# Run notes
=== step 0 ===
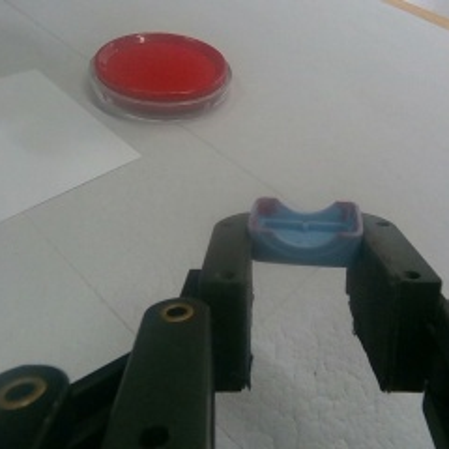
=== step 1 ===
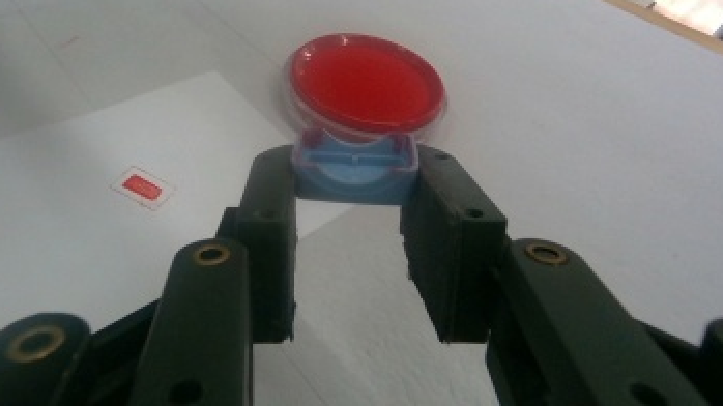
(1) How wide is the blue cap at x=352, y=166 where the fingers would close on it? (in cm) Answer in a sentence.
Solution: It measures about 1.1 centimetres.
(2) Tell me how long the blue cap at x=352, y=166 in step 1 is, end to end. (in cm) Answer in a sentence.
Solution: That's around 2.3 centimetres.
